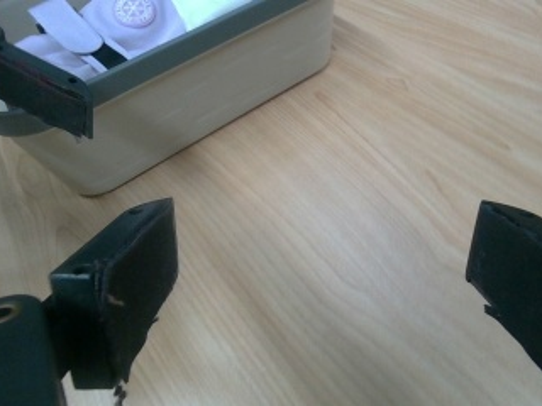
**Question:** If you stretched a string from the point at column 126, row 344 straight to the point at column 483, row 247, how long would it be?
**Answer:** It comes to 8.0 cm.

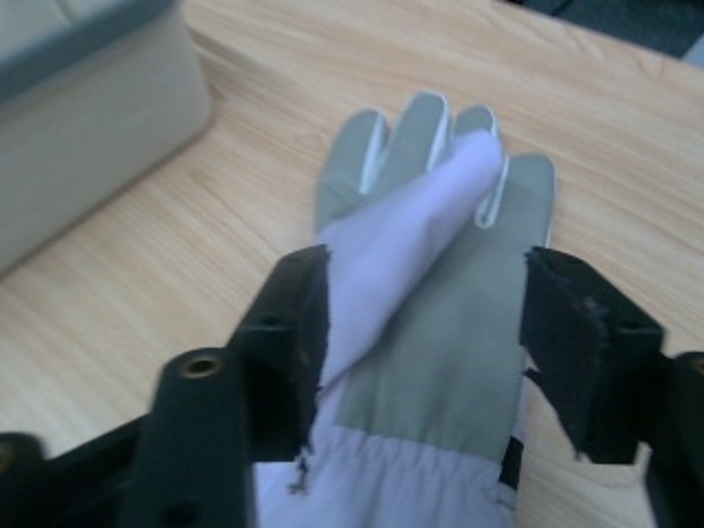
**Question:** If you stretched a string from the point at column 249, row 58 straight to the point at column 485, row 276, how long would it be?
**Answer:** It comes to 23.6 cm.

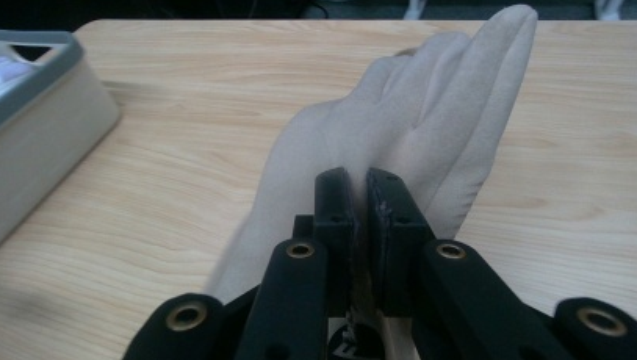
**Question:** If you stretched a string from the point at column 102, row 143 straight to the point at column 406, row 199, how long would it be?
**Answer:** It comes to 36.9 cm.

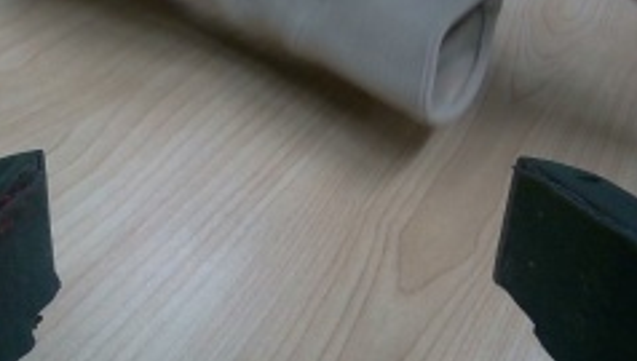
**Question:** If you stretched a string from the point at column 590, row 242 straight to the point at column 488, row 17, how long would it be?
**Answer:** It comes to 15.9 cm.

